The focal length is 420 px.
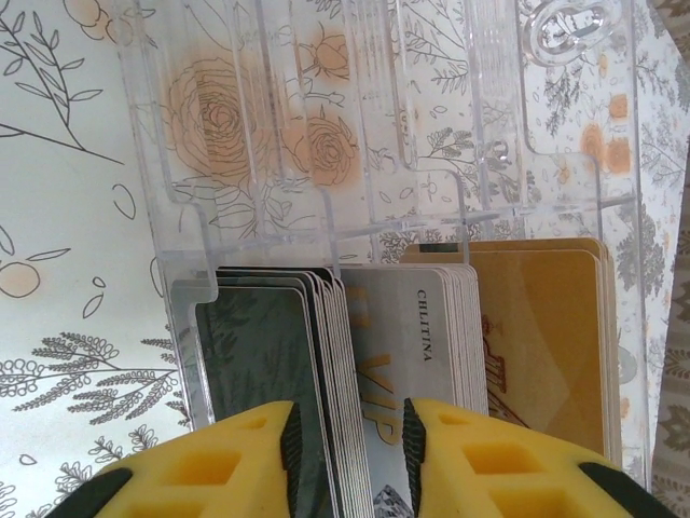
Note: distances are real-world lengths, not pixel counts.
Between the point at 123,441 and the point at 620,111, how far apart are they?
40.3 centimetres

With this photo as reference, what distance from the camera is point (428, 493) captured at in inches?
3.09

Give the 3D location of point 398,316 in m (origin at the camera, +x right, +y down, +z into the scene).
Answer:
(0.012, 0.014, 0.103)

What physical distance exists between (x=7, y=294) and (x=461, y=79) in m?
0.212

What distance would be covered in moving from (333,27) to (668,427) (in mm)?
543

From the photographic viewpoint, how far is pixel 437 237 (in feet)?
0.688

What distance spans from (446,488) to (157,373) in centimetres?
10.2

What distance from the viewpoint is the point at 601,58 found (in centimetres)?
31.7

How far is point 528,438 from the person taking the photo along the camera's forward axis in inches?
2.78

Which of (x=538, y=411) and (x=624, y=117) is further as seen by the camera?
(x=624, y=117)

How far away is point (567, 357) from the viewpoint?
0.100 metres

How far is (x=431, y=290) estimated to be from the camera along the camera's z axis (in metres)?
0.095

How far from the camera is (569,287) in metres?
0.097

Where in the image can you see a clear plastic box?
(323,130)

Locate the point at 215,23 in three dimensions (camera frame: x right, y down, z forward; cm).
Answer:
(-4.5, -7.9, 14.0)

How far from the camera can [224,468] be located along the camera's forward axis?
0.071m

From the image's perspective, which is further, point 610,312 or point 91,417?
point 91,417
